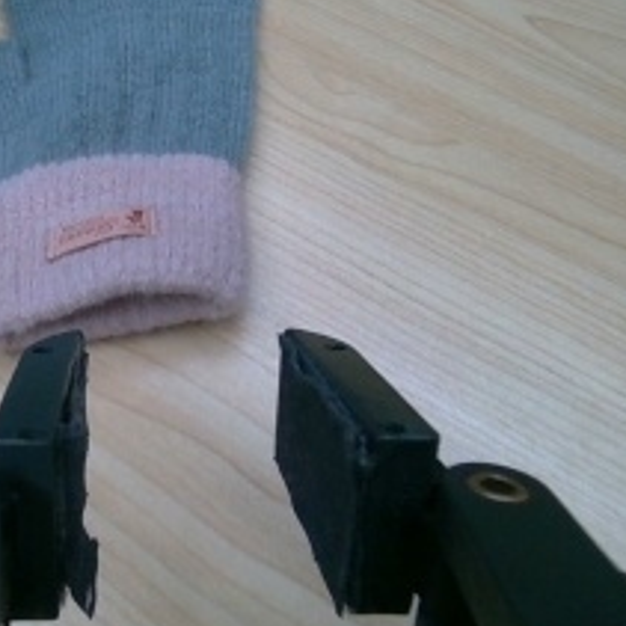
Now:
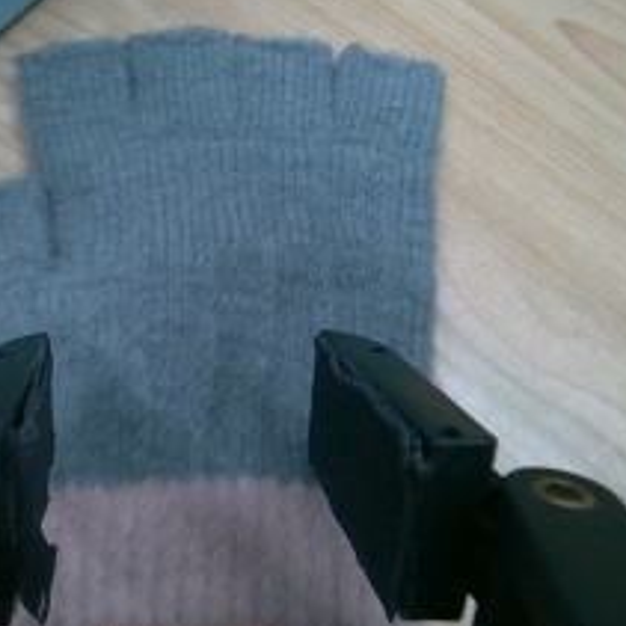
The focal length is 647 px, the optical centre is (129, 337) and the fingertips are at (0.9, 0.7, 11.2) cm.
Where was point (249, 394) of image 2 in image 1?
[141, 123]
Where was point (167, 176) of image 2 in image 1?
[92, 29]
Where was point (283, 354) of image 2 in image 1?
[160, 104]
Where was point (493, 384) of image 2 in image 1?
[298, 124]
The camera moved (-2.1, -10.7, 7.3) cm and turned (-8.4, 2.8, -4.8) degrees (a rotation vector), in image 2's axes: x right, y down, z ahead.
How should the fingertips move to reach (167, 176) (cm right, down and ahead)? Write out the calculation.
Match in image 1: (92, 29)
Lens distortion: small
Corrected for the turn = (92, 29) rotated by (8.4, -2.8, 4.8) degrees = (88, -102)
Parallax in y = -102 - 176 = -278 px
Pixels from centre = -102 - 337 = -439 px
Depth = (focal length * move down - pixels from centre * move ahead) / parallax = (647 * (-10.7) - (-439) * 7.3) / (-278) = (-6922.9 - (-3204.7)) / (-278) = -3718.2 / (-278) = 13.4 cm
Right of the camera = (x - centre x) * depth / focal length = (167 - 129) * 13.4 / 647 = 0.8 cm
Down from the camera = (y - centre y) * depth / focal length = (176 - 337) * 13.4 / 647 = -3.3 cm
From the fingertips = (right, down, depth) - fingertips = (0.8, -3.3, 13.4) - (0.9, 0.7, 11.2) = (-0.1, -4.0, 2.2) cm
Would closing now pinch that exact spot? no
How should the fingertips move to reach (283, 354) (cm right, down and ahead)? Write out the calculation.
Match in image 1: (160, 104)
Lens distortion: small
Corrected for the turn = (160, 104) rotated by (8.4, -2.8, 4.8) degrees = (154, -7)
Parallax in y = -7 - 354 = -361 px
Pixels from centre = -7 - 337 = -344 px
Depth = (focal length * move down - pixels from centre * move ahead) / parallax = (647 * (-10.7) - (-344) * 7.3) / (-361) = (-6922.9 - (-2511.2)) / (-361) = -4411.7 / (-361) = 12.2 cm
Right of the camera = (x - centre x) * depth / focal length = (283 - 129) * 12.2 / 647 = 2.9 cm
Down from the camera = (y - centre y) * depth / focal length = (354 - 337) * 12.2 / 647 = 0.3 cm
From the fingertips = (right, down, depth) - fingertips = (2.9, 0.3, 12.2) - (0.9, 0.7, 11.2) = (2.0, -0.4, 1.0) cm
Would closing now pinch that exact spot? maybe
